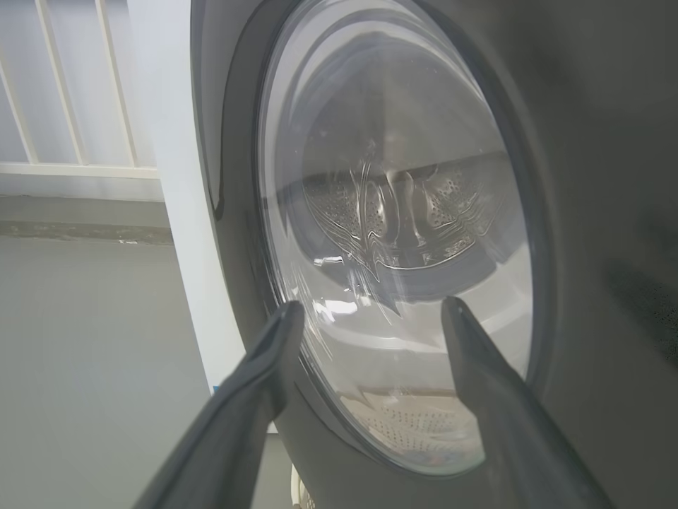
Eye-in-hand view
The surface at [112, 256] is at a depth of 1.176 m.
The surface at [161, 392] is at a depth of 0.710 m.
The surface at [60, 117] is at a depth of 1.131 m.
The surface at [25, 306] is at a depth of 0.933 m.
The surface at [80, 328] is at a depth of 0.873 m.
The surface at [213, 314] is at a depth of 0.500 m.
